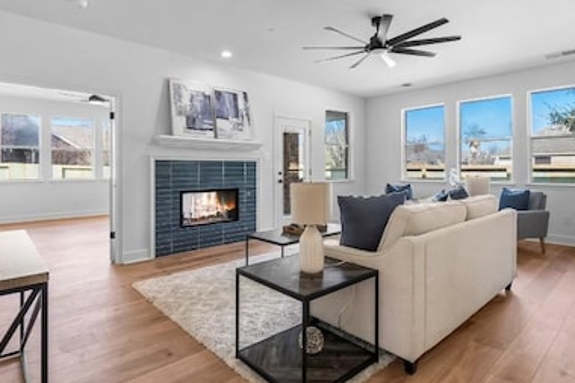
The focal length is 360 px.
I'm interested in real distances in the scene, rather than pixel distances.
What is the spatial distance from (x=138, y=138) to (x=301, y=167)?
3.04m

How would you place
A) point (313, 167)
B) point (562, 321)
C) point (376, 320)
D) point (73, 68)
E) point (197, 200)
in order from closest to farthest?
point (376, 320) < point (562, 321) < point (73, 68) < point (197, 200) < point (313, 167)

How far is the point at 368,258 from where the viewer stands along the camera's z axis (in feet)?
7.32

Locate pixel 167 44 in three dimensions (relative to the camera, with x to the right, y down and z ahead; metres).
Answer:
(-1.52, -1.89, 4.57)

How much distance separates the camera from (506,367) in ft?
7.10

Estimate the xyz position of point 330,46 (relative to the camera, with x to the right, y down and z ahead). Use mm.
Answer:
(551, -1848, 4448)

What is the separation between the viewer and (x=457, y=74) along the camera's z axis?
224 inches

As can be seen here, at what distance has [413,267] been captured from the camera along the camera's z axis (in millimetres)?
2065

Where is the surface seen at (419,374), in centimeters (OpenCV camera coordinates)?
(76, 103, 211)

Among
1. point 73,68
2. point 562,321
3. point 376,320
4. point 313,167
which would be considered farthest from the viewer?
point 313,167

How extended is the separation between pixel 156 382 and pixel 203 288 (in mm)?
1430

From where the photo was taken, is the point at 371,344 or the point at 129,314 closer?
the point at 371,344

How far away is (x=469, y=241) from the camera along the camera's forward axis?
257 cm

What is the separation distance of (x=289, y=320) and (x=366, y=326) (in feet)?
2.26

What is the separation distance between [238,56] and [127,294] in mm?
3305

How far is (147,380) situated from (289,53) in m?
4.05

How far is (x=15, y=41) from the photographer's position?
3.72m

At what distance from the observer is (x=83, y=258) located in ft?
15.6

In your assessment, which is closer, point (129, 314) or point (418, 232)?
point (418, 232)

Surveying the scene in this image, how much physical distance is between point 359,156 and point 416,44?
4.33 meters

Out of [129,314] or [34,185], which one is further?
[34,185]

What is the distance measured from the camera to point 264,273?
7.05 ft

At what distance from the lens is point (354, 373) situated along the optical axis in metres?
2.09
